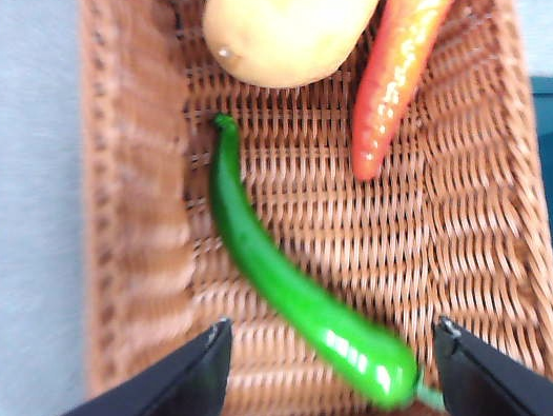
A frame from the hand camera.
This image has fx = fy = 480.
Relative to the gripper's fingertips, the potato at (287, 28) is positioned 20 millimeters to the left, 83 millimeters up and 106 millimeters forward.
Laterally, the pepper at (297, 301) lies away from the gripper tips by 17 millimeters to the left.
The along-axis distance from the fingertips to the pepper at (297, 301) works out to 78 millimeters.
